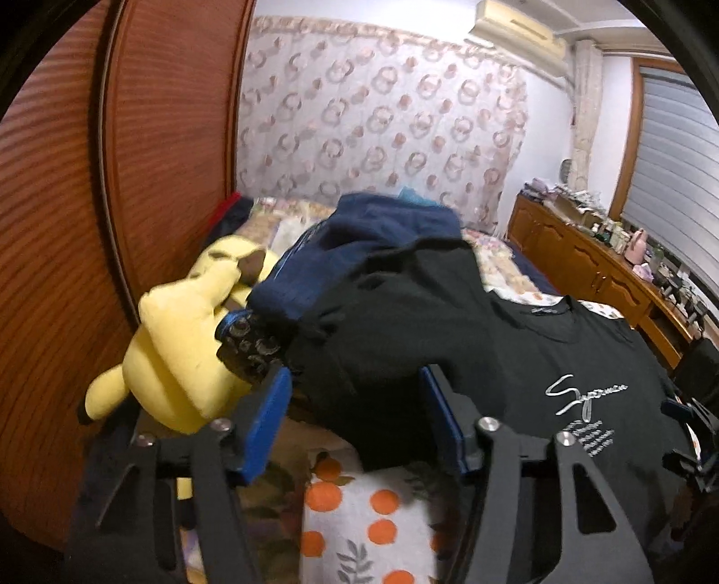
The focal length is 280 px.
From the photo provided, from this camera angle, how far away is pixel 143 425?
1.092ft

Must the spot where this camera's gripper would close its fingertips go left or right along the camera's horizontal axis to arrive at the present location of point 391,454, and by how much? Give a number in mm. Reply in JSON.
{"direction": "right", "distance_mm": 24}

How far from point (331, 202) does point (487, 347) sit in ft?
6.649

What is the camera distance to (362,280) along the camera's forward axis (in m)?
0.173

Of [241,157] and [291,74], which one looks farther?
[241,157]

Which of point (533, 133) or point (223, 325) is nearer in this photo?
point (223, 325)

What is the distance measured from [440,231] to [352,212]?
10.1 centimetres

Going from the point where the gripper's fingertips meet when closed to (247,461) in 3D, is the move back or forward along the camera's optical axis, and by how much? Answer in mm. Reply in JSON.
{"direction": "back", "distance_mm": 70}

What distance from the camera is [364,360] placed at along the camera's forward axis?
143 millimetres

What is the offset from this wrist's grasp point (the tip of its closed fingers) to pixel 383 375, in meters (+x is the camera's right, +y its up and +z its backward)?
(0.014, -0.006, -0.011)

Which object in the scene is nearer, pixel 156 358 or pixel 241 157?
pixel 156 358

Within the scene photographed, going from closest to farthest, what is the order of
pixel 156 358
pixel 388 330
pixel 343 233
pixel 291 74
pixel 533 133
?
1. pixel 388 330
2. pixel 343 233
3. pixel 156 358
4. pixel 291 74
5. pixel 533 133

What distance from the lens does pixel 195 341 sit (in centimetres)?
31.1

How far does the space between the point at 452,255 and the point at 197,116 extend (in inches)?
34.67

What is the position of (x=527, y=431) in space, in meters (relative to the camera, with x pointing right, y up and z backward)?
(0.156, -0.122, -0.198)

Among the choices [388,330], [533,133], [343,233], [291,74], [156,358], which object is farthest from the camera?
[533,133]

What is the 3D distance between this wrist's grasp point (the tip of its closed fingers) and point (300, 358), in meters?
0.038

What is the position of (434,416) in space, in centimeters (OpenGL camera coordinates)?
(2.8, -4.4, -9.3)

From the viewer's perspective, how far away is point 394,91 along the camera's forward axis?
5.075 ft

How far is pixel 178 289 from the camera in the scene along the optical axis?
33.7 centimetres

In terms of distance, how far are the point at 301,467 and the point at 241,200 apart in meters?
1.150

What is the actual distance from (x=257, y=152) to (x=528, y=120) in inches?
85.64

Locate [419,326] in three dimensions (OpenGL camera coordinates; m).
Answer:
(0.035, -0.016, -0.154)

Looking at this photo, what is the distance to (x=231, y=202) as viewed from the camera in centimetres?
101.9

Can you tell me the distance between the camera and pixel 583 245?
128.9 centimetres

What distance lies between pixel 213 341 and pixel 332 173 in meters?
1.845

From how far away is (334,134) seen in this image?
1.725 m
